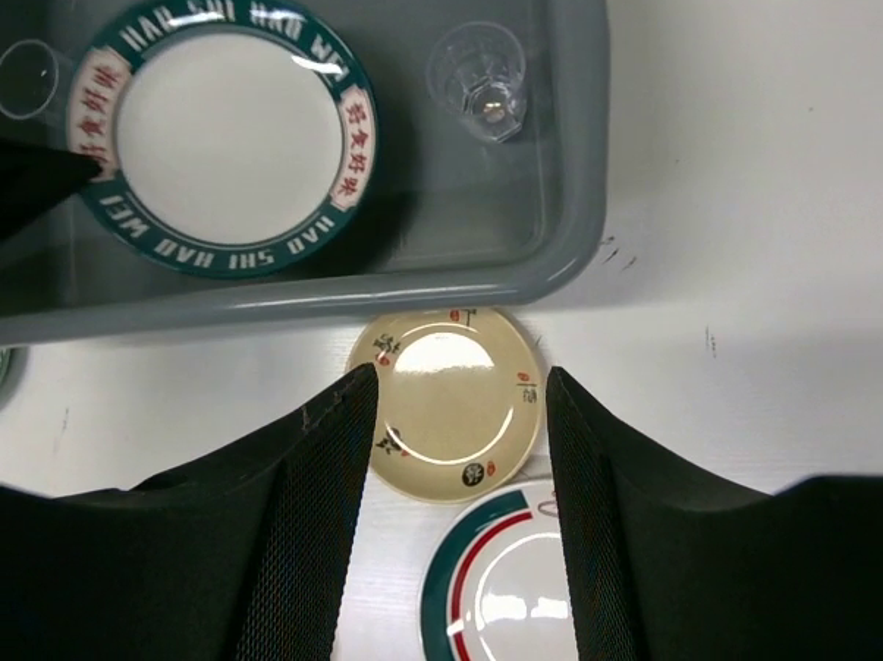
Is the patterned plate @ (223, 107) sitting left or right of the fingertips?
The side of the gripper that the patterned plate @ (223, 107) is on is the left.
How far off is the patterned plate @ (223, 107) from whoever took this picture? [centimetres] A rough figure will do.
The depth of the patterned plate @ (223, 107) is 41 centimetres.
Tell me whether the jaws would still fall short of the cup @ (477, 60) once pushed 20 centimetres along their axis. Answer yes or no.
Yes.
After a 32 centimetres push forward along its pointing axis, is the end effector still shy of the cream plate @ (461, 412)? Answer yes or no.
No.
